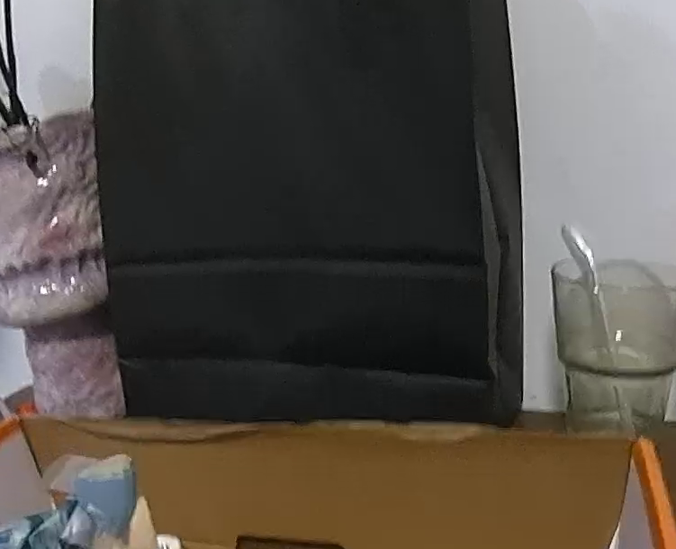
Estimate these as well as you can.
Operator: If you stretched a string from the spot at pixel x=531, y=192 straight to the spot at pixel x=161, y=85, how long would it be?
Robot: 242 millimeters.
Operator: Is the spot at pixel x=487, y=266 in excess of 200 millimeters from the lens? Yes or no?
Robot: Yes.
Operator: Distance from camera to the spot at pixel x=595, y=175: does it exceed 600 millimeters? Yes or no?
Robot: No.
